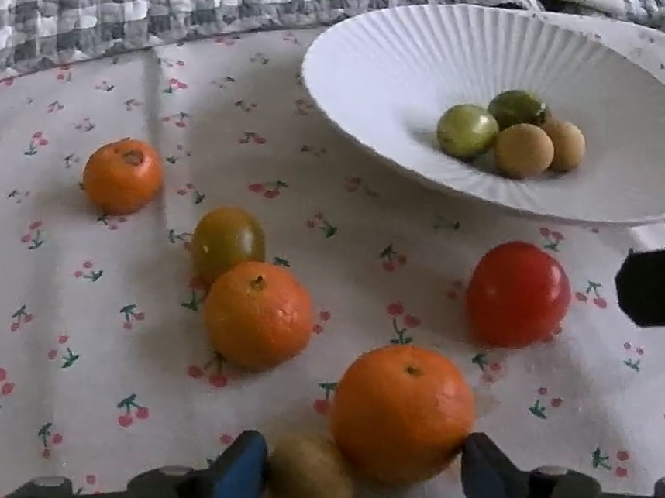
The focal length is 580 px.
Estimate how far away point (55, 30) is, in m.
0.32
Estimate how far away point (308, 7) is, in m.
0.36
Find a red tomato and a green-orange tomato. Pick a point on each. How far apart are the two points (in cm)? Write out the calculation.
Red tomato: at (518, 293), depth ≈ 19.8 cm
Green-orange tomato: at (228, 243), depth ≈ 21.0 cm
Offset across the image ≈ 10.7 cm
Depth offset = 21.0 - 19.8 = 1.2 cm
Total distance = √(offset across the image² + depth offset²) = √(10.7² + 1.2²) = 10.8 cm
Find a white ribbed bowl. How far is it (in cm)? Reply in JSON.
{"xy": [373, 83], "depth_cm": 29.2}
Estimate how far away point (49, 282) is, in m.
0.21
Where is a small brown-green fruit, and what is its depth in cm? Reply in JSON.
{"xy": [309, 482], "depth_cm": 15.1}
